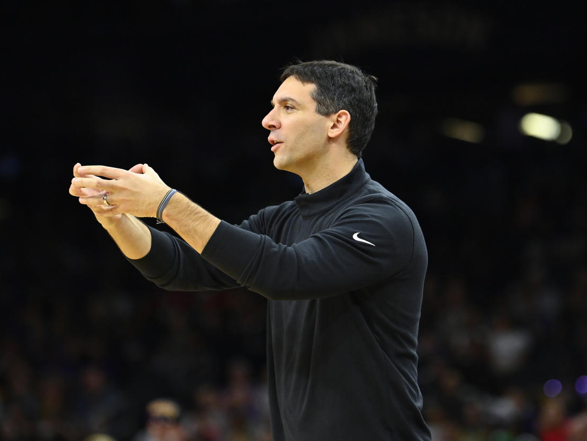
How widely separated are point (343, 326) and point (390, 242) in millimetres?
316

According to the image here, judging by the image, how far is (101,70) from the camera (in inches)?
504

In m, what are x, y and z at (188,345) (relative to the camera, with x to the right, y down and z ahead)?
(-1.31, 1.56, 10.69)

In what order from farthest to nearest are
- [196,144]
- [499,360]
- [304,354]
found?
1. [196,144]
2. [499,360]
3. [304,354]

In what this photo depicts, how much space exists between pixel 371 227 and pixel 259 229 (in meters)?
0.75

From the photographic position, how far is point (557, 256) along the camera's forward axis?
1073 centimetres

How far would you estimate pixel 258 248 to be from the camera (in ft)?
8.26

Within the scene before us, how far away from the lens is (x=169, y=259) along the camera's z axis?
303cm

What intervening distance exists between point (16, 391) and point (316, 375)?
8.19 metres

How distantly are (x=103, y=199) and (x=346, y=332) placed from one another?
87 centimetres

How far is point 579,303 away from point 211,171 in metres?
6.65

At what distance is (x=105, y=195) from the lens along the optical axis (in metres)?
2.59

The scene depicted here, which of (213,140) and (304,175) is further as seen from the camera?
(213,140)

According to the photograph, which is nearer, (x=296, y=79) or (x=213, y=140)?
(x=296, y=79)

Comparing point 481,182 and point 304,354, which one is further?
point 481,182

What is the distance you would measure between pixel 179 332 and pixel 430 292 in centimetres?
321

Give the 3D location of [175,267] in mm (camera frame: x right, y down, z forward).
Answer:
(-418, 167, 3040)

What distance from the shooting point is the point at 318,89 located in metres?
2.97

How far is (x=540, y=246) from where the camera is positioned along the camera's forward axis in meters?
10.9

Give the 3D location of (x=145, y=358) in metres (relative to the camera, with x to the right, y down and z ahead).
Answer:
(-1.88, 1.74, 10.87)

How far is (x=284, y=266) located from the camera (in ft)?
8.21

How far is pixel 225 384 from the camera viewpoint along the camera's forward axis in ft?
33.0

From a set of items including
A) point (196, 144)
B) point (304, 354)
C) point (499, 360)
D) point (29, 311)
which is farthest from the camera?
point (196, 144)
